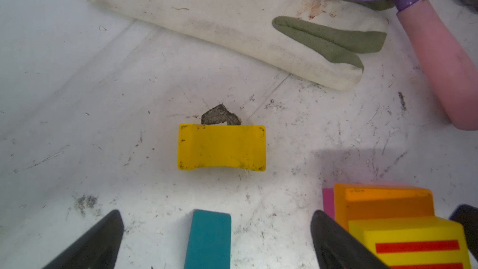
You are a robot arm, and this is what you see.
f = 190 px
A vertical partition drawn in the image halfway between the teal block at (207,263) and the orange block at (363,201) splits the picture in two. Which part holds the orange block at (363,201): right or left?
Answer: right
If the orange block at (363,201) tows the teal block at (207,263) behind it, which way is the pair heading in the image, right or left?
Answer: right
